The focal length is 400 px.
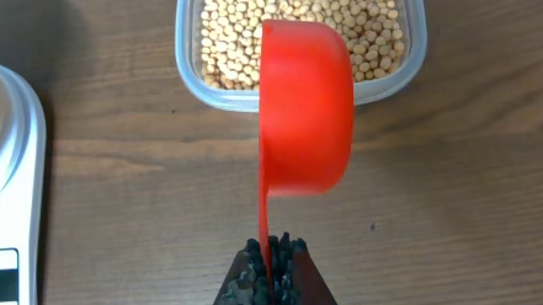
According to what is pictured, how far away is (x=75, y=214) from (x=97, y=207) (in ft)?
0.064

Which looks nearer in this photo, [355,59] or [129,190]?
[355,59]

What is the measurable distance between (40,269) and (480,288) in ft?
1.062

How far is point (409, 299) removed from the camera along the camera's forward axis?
27.7 cm

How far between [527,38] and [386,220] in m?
0.181

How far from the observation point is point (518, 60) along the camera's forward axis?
12.02 inches

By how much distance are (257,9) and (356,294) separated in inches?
8.32

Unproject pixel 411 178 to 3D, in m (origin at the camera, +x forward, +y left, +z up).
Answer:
(0.295, -0.102, -0.019)

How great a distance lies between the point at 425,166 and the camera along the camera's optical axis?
296mm

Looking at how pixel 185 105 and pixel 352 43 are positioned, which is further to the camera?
pixel 185 105

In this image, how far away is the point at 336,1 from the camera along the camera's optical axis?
0.909ft

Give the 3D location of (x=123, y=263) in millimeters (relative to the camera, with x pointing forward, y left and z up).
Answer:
(304, 113, -85)

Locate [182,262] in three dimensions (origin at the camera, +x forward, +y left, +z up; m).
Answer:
(0.299, 0.066, -0.082)

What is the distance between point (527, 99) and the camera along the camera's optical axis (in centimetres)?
29.8

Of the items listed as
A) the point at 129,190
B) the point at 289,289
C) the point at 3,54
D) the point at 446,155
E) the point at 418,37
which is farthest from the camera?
the point at 3,54

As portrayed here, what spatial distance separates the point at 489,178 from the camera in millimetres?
289

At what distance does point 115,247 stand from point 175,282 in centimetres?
5.6

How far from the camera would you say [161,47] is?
1.120ft

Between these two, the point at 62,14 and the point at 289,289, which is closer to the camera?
the point at 289,289

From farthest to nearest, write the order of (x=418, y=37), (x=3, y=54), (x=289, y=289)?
(x=3, y=54) → (x=418, y=37) → (x=289, y=289)

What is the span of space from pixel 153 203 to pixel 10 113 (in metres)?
0.128

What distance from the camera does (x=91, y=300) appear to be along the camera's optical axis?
301mm

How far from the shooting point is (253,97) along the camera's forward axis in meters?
0.243
